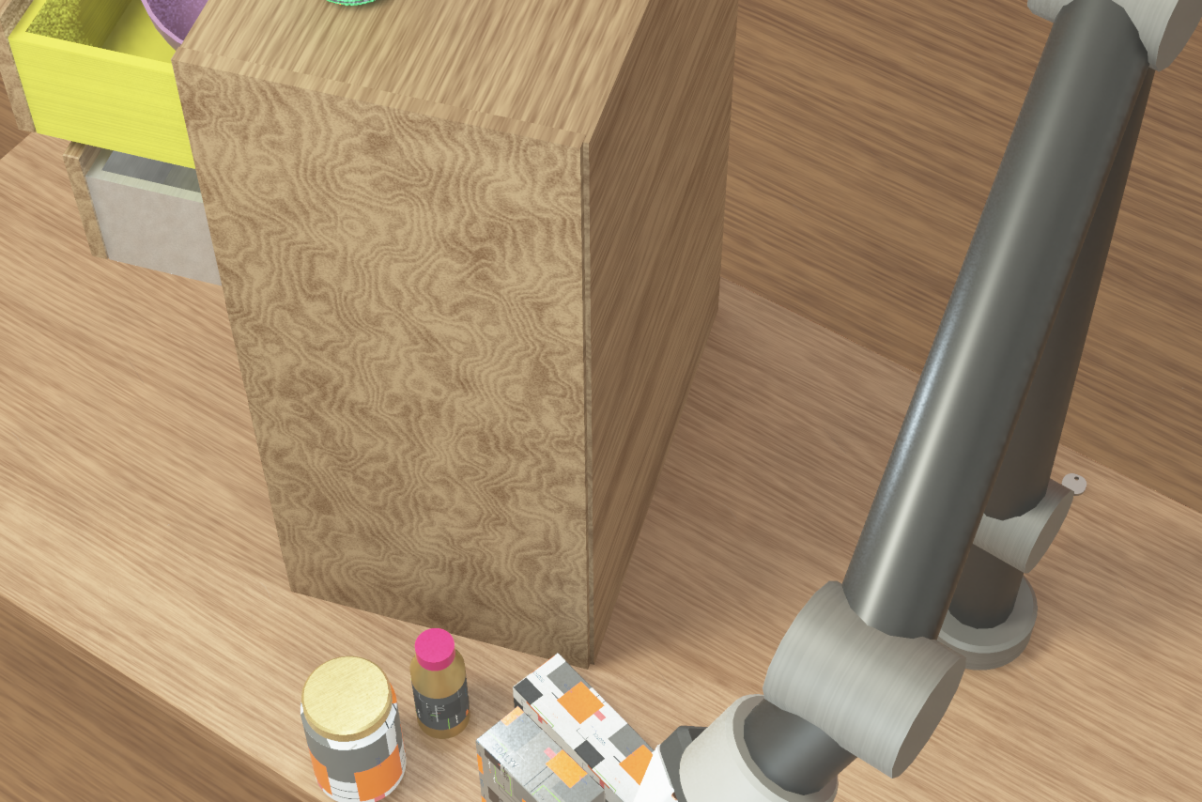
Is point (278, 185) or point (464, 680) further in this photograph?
point (464, 680)

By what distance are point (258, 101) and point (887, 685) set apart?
0.526m

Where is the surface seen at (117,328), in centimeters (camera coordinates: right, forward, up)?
(-44.1, 191.4, 6.6)

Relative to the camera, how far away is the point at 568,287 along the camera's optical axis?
4.335ft

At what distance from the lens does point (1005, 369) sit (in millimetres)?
1084

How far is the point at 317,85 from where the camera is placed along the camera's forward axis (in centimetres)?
124.9

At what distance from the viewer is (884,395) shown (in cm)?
186.5

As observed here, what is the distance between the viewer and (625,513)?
1676 mm

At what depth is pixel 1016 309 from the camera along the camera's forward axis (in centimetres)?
108.7

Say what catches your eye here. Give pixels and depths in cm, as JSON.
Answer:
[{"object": "bottle", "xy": [439, 685], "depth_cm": 159.6}]

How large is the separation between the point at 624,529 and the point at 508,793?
0.943ft

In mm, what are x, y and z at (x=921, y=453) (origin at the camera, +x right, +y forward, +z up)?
(165, 1081, -27)

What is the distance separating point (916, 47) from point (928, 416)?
7.764 feet

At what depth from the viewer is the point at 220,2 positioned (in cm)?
129.5

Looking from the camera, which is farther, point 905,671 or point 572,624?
point 572,624

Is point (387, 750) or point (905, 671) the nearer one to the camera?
point (905, 671)

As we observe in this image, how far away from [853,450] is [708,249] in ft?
0.722

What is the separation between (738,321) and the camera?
1917 millimetres
